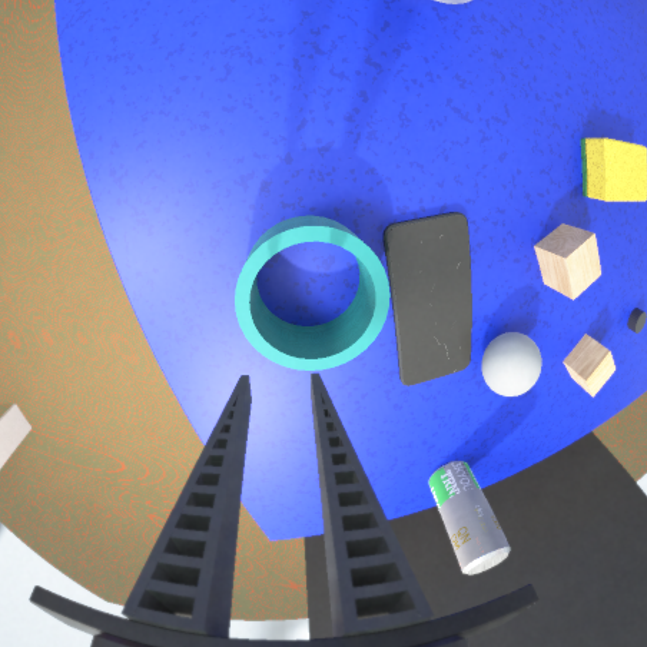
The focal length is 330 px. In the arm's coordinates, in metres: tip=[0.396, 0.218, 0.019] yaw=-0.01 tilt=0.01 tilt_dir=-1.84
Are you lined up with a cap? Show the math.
Cap: at (636, 319)
Where the gripper would land: (283, 304)
Error right in the picture ≈ 0.438 m
Error up in the picture ≈ -0.036 m
Picture right, in the arm's axes = (cos(yaw), sin(yaw)) = (cos(-0.01), sin(-0.01)) = (1.000, -0.010)
Picture up, in the arm's axes = (-sin(yaw), cos(yaw)) = (0.010, 1.000)
Move = error right * picture right + error up * picture up = 0.438 * (1.000, -0.010) + (-0.036) * (0.010, 1.000) = (0.438, -0.040) m
Target = tip + move = (0.396, 0.218) + (0.438, -0.040) = (0.834, 0.178) m
Length of the move = sqrt(0.438^2 + (-0.040)^2) = 0.440 m
Lined up (within 0.02 m)? 0.440 >= 0.02, so no
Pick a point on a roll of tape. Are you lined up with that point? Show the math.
Roll of tape: at (318, 338)
Where the gripper would land: (283, 304)
Error right in the picture ≈ 0.025 m
Error up in the picture ≈ -0.019 m
Picture right, in the arm's axes = (cos(yaw), sin(yaw)) = (cos(-0.01), sin(-0.01)) = (1.000, -0.010)
Picture up, in the arm's axes = (-sin(yaw), cos(yaw)) = (0.010, 1.000)
Move = error right * picture right + error up * picture up = 0.025 * (1.000, -0.010) + (-0.019) * (0.010, 1.000) = (0.025, -0.019) m
Target = tip + move = (0.396, 0.218) + (0.025, -0.019) = (0.421, 0.199) m
Length of the move = sqrt(0.025^2 + (-0.019)^2) = 0.031 m
Lined up (within 0.02 m)? 0.031 >= 0.02, so no
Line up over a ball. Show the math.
Ball: at (511, 364)
Where the gripper would land: (283, 304)
Error right in the picture ≈ 0.179 m
Error up in the picture ≈ -0.040 m
Picture right, in the arm's axes = (cos(yaw), sin(yaw)) = (cos(-0.01), sin(-0.01)) = (1.000, -0.010)
Picture up, in the arm's axes = (-sin(yaw), cos(yaw)) = (0.010, 1.000)
Move = error right * picture right + error up * picture up = 0.179 * (1.000, -0.010) + (-0.040) * (0.010, 1.000) = (0.179, -0.042) m
Target = tip + move = (0.396, 0.218) + (0.179, -0.042) = (0.575, 0.176) m
Length of the move = sqrt(0.179^2 + (-0.042)^2) = 0.184 m
Already lined up (within 0.02 m)? 0.184 >= 0.02, so no
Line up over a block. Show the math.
Block: at (568, 259)
Where the gripper would land: (283, 304)
Error right in the picture ≈ 0.224 m
Error up in the picture ≈ 0.045 m
Picture right, in the arm's axes = (cos(yaw), sin(yaw)) = (cos(-0.01), sin(-0.01)) = (1.000, -0.010)
Picture up, in the arm's axes = (-sin(yaw), cos(yaw)) = (0.010, 1.000)
Move = error right * picture right + error up * picture up = 0.224 * (1.000, -0.010) + 0.045 * (0.010, 1.000) = (0.224, 0.043) m
Target = tip + move = (0.396, 0.218) + (0.224, 0.043) = (0.620, 0.261) m
Length of the move = sqrt(0.224^2 + 0.043^2) = 0.228 m
Already lined up (within 0.02 m)? 0.228 >= 0.02, so no
